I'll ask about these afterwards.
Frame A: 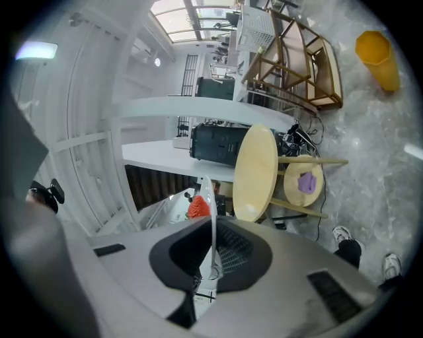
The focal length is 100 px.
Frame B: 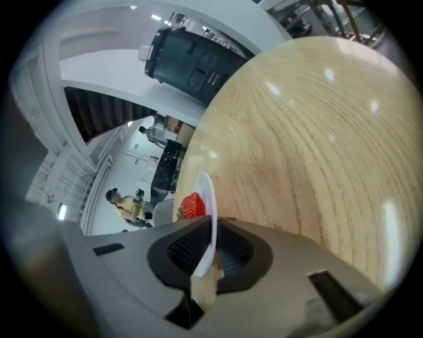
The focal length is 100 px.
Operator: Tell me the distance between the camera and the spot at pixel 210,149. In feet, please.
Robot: 0.7
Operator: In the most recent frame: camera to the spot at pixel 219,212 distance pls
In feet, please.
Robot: 0.4
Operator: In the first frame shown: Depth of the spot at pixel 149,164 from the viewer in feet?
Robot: 4.8
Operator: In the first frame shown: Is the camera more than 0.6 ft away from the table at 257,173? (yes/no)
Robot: yes
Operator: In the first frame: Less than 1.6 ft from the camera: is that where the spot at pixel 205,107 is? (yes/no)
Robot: no
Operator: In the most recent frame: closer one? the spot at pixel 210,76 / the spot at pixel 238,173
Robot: spot at pixel 238,173
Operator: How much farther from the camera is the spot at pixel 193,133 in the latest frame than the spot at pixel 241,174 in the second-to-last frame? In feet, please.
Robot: 1.2
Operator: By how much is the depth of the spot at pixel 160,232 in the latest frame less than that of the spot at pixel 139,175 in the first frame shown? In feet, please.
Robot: 6.4
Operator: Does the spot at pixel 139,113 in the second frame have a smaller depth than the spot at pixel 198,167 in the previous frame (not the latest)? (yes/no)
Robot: no
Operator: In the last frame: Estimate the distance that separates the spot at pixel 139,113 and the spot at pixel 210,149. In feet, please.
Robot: 9.4
